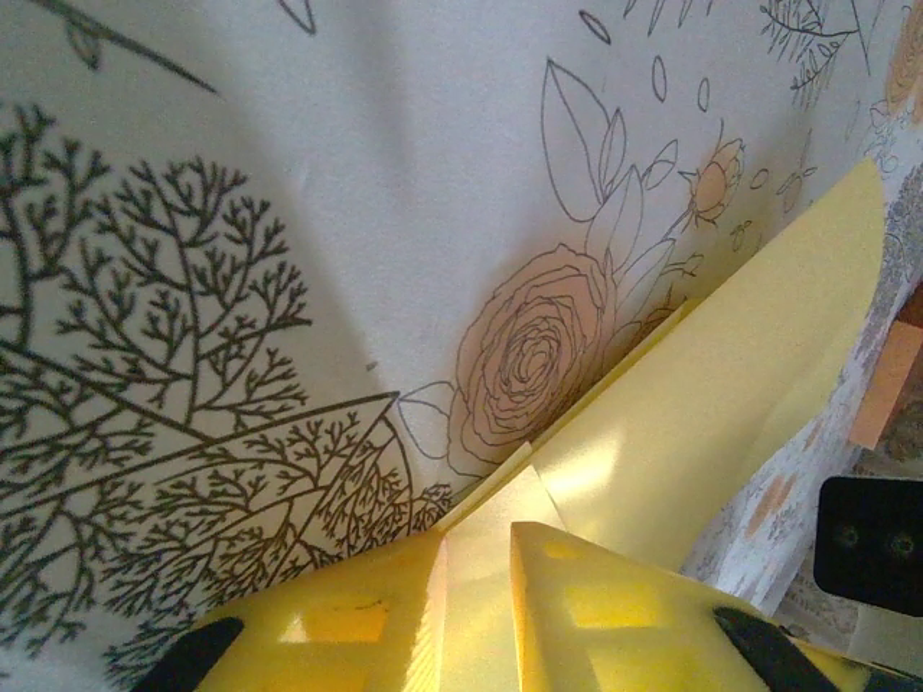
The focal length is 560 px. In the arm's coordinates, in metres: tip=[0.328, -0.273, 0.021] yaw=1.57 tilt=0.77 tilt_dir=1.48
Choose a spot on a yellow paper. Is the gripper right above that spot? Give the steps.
Yellow paper: pixel (645, 464)
Spot straight below the gripper: (468, 545)
Gap right in the image: about 0.046 m
Gap up in the image: about -0.006 m (measured in the arm's xy plane; from this camera angle, the point appears above the landing spot)
Image right, in the arm's axes = (cos(yaw), sin(yaw)) = (cos(1.57), sin(1.57)) = (0.001, 1.000)
Image up, in the arm's axes = (-sin(yaw), cos(yaw)) = (-1.000, 0.001)
Move = gap right * image right + gap up * image up = 0.046 * (0.001, 1.000) + (-0.006) * (-1.000, 0.001) = (0.006, 0.046) m
Goal = tip + move = (0.328, -0.273) + (0.006, 0.046) = (0.334, -0.227) m
Length of the move = sqrt(0.006^2 + 0.046^2) = 0.046 m
Lined up (within 0.02 m)? 0.046 >= 0.02, so no
